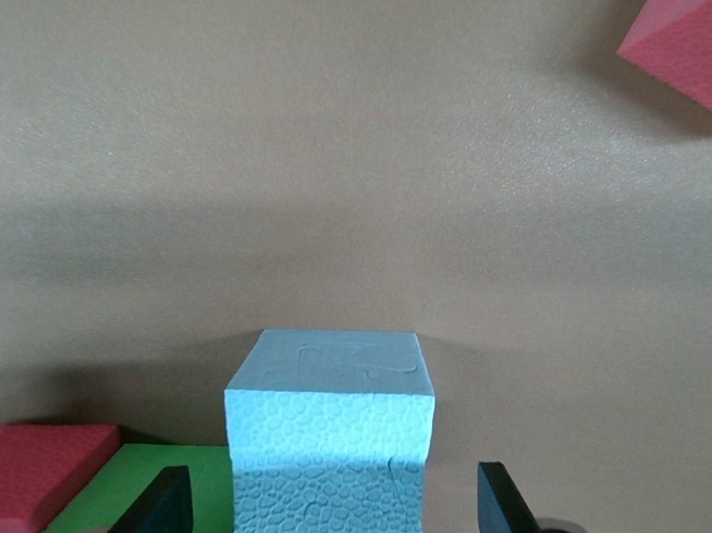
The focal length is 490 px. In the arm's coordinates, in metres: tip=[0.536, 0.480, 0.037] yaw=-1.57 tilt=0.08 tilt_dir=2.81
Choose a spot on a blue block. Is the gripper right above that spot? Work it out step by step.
Blue block: at (330, 459)
Spot straight below the gripper: (335, 473)
Error right in the image ≈ 0.001 m
Error up in the image ≈ 0.018 m
Image right, in the arm's axes = (cos(yaw), sin(yaw)) = (cos(-1.57), sin(-1.57)) = (0.001, -1.000)
Image up, in the arm's axes = (-sin(yaw), cos(yaw)) = (1.000, 0.001)
Move = error right · image right + error up · image up = 0.001 · (0.001, -1.000) + 0.018 · (1.000, 0.001) = (0.018, -0.001) m
Goal = tip + move = (0.536, 0.480) + (0.018, -0.001) = (0.554, 0.479) m
Distance to move = √(0.018² + (-0.001)²) = 0.018 m
Lined up (within 0.02 m)? 0.018 < 0.02, so yes
